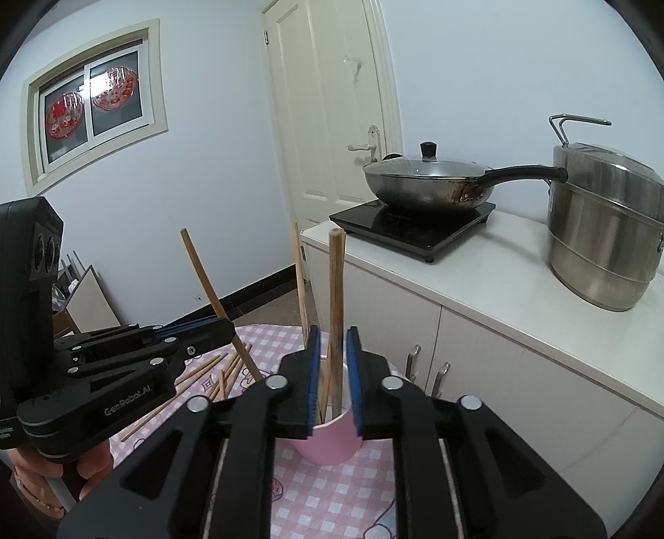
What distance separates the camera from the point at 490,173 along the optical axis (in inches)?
13.31

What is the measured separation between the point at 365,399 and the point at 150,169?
158.9cm

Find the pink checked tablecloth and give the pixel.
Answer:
(332, 489)

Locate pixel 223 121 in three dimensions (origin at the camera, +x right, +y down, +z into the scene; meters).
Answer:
(-0.640, -0.892, 1.253)

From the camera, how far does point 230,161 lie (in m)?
1.375

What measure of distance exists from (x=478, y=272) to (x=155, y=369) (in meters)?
0.440

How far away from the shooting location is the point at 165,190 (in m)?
1.208

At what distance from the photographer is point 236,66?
1.133m

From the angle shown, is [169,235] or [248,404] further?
[169,235]

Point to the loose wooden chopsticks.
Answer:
(223, 385)

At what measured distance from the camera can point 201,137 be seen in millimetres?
1219

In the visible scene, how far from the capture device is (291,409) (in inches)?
2.69

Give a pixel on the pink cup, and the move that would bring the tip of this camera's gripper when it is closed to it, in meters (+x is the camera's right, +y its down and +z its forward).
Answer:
[332, 439], offset (0.000, 0.105, 0.052)

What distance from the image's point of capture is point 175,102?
1.037 m

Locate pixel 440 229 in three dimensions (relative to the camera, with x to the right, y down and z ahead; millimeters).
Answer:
(206, -77, 449)

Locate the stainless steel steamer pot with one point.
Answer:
(601, 231)

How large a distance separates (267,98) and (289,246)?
1.052 metres

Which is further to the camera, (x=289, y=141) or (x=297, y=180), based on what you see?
(x=297, y=180)

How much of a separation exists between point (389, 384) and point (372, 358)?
21mm

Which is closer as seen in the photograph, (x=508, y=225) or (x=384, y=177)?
(x=384, y=177)

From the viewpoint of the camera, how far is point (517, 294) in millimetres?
314
